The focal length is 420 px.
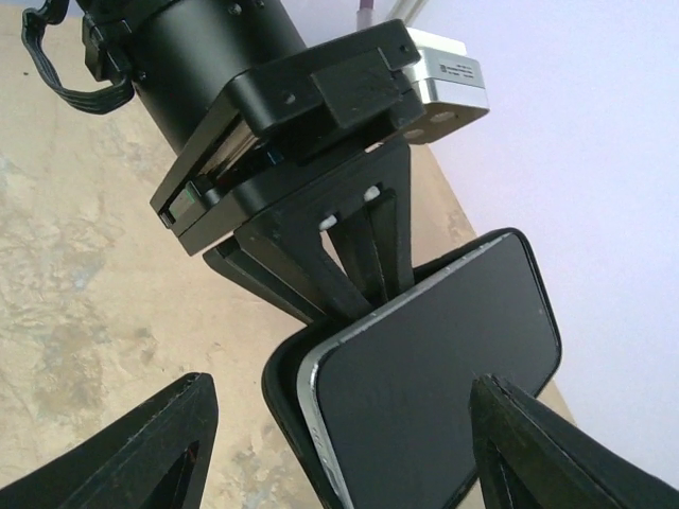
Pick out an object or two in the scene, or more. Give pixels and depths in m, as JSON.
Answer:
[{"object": "black phone case", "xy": [278, 398], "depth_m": 0.122}, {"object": "dark-screened phone", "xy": [435, 361], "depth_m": 0.145}]

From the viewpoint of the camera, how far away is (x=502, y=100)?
1.881 ft

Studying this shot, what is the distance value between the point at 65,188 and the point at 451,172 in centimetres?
51.7

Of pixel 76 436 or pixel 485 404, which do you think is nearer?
pixel 485 404

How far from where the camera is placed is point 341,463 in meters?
0.112

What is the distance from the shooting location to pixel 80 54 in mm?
440

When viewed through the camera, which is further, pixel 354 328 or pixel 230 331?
pixel 230 331

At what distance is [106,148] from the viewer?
402 millimetres

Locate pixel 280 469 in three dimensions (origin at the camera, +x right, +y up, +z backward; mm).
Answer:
(-49, -179, -340)

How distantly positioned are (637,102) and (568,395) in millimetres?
367

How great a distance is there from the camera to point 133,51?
0.387ft

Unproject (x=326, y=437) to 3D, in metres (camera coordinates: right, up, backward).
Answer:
(-0.004, -0.049, -0.110)

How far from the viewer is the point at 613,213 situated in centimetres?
47.8

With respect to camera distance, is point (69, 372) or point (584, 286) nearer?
point (69, 372)

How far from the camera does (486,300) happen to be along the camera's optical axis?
0.568 ft

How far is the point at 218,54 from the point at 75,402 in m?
0.289

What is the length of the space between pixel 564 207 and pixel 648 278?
0.123 meters

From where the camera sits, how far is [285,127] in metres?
0.100
